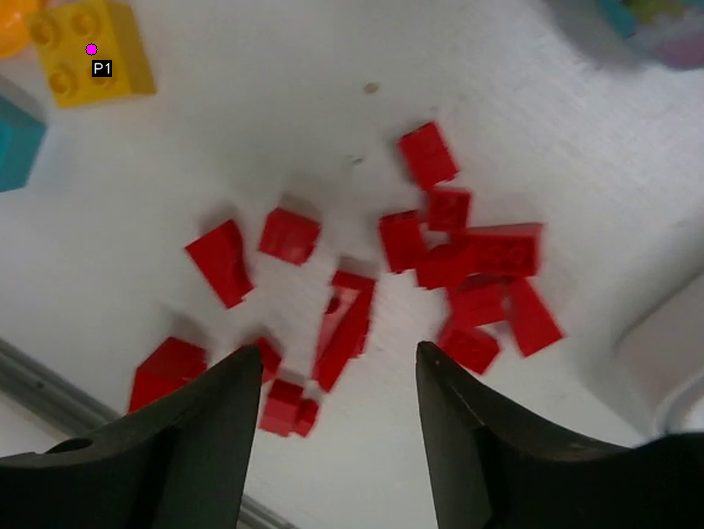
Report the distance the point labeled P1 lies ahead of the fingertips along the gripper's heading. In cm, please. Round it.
9cm
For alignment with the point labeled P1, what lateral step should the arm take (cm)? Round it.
left: 9cm
